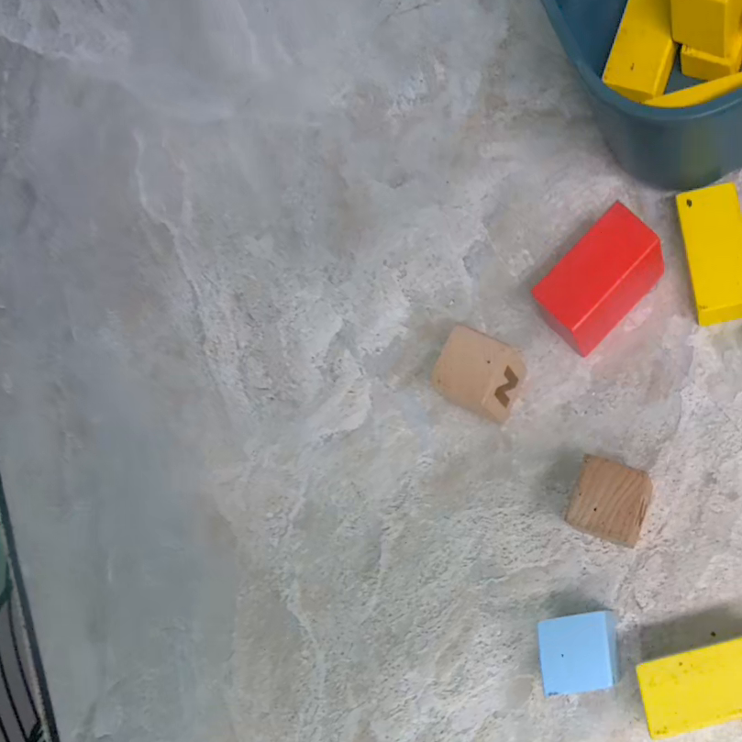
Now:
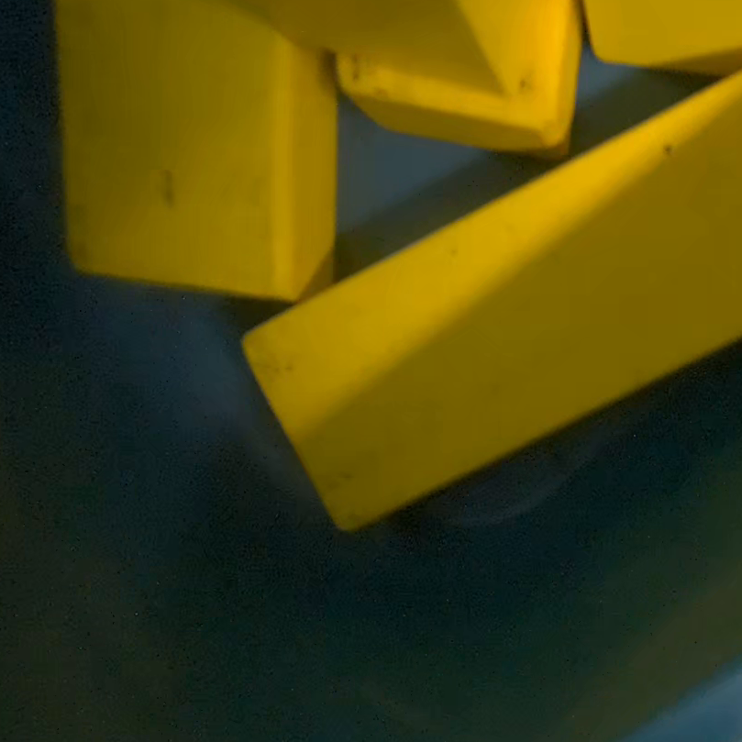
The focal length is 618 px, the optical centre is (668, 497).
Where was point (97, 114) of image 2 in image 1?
[619, 44]
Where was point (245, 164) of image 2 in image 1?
[652, 59]
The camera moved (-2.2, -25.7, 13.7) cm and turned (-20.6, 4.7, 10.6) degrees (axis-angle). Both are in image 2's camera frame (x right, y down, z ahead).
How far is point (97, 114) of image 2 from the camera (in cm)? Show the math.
Match in image 1: (619, 44)
Lens distortion: small, but non-square pixels can throw off triangulation
Estimated depth ≈ 8.1 cm
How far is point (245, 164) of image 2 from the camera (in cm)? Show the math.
Match in image 1: (652, 59)
Lens distortion: small, but non-square pixels can throw off triangulation
Estimated depth ≈ 8.2 cm
